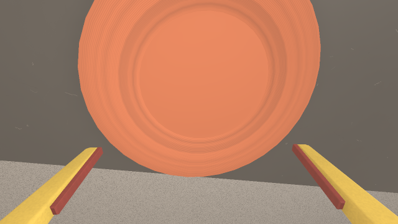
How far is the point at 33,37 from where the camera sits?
192mm

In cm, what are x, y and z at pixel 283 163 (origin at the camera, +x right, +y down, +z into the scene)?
(13.7, 8.4, 32.1)

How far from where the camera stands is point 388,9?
0.233m

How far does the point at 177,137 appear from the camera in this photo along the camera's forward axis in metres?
0.262

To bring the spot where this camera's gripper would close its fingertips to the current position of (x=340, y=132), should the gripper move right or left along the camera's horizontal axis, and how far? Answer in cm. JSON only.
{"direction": "right", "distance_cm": 22.2}

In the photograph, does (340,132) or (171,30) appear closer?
(171,30)

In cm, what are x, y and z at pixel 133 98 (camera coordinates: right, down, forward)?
(-7.6, -1.5, 22.8)

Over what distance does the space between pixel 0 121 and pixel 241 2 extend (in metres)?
0.295

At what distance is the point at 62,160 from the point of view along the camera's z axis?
0.258m

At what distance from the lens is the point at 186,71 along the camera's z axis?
0.226m

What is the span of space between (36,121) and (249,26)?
0.875 ft

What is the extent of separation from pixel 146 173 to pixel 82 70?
990mm

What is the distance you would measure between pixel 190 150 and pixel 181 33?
0.149 meters

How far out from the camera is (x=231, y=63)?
0.230 m

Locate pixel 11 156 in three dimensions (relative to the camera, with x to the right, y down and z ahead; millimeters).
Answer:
(-232, 55, 244)

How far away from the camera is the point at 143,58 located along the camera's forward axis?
8.38 inches

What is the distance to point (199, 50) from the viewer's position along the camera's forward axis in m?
0.218

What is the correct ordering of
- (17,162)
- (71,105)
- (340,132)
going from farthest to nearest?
1. (17,162)
2. (340,132)
3. (71,105)

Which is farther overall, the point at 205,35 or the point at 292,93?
the point at 292,93

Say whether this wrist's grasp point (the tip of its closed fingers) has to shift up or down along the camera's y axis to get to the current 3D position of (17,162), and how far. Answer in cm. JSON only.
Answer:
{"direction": "down", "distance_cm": 22.3}

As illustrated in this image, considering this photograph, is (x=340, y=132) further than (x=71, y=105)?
Yes

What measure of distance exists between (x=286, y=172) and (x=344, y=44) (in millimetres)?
207

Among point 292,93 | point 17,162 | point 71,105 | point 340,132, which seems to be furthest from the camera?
point 17,162

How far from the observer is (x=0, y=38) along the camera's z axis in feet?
0.619

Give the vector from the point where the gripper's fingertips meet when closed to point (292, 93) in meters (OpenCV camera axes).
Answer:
(0.118, -0.044, 0.139)

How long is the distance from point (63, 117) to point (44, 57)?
0.069 meters

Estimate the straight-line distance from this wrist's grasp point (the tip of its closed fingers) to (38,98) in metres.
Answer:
0.211
